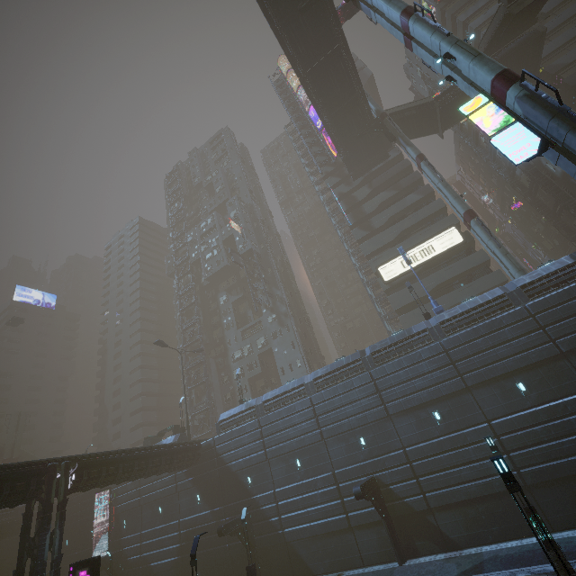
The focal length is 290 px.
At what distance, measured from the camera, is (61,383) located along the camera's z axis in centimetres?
7638

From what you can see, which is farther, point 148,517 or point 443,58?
point 148,517

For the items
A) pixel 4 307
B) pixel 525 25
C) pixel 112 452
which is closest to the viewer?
pixel 112 452

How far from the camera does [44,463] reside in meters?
20.1

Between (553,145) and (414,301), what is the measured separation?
25765 mm

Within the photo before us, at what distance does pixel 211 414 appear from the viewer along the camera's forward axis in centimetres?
4606

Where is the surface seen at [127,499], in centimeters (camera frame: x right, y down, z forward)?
(-1865, 2461, 3344)

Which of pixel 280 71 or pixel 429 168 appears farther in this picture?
pixel 280 71

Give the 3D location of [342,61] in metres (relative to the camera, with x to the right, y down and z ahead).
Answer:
(5.86, -24.36, 31.00)

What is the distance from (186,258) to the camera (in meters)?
63.0

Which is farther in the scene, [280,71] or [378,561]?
[280,71]

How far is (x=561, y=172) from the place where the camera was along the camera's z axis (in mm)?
31625

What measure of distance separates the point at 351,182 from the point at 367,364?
3216 cm

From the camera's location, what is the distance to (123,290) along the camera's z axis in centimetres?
7781

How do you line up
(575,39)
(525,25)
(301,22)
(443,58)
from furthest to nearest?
(575,39) → (525,25) → (301,22) → (443,58)

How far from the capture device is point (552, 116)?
1145 cm

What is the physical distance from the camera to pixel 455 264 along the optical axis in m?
34.3

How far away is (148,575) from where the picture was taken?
94.6 feet

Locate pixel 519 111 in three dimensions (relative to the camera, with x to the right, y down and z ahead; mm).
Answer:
(10279, -7844, 12773)

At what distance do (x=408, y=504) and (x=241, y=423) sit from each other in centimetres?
1616

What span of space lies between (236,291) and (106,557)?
126ft

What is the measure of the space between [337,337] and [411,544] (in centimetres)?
4957

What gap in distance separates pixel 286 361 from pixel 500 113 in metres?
38.4
